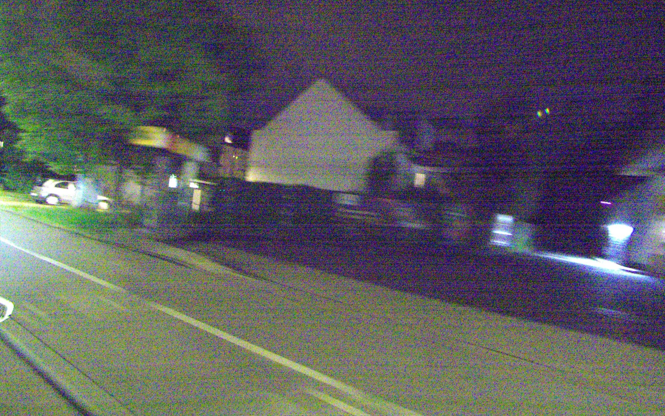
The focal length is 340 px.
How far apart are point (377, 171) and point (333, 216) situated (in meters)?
6.26

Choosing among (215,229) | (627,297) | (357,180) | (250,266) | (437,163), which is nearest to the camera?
(250,266)

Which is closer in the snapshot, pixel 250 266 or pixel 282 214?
pixel 250 266

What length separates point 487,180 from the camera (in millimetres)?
25072

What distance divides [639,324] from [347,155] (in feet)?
49.1

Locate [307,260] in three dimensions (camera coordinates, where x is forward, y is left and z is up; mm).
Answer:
(8600, 666, -1036)

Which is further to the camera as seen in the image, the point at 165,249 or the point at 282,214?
the point at 282,214

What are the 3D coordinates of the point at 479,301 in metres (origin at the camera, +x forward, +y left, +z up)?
(6.49, -2.76, -1.53)

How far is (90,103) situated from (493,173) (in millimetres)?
24151

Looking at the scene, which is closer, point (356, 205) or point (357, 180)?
point (356, 205)

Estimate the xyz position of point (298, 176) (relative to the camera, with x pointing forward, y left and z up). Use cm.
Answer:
(2101, 222, 240)

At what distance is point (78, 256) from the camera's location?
655 cm

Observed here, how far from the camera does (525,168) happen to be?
24.7 meters

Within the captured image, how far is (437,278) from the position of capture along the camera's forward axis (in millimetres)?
8261

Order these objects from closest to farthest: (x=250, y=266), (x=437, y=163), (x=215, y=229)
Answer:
(x=250, y=266), (x=215, y=229), (x=437, y=163)

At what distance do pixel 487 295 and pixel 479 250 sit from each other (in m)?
9.32

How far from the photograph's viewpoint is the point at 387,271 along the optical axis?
847 cm

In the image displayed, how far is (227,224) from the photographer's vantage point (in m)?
12.6

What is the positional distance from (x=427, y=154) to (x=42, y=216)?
1855 cm

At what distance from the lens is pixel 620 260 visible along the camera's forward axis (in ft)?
61.1

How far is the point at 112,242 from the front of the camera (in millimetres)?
8114

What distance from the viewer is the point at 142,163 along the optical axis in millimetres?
12556

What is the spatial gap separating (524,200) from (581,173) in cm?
1440
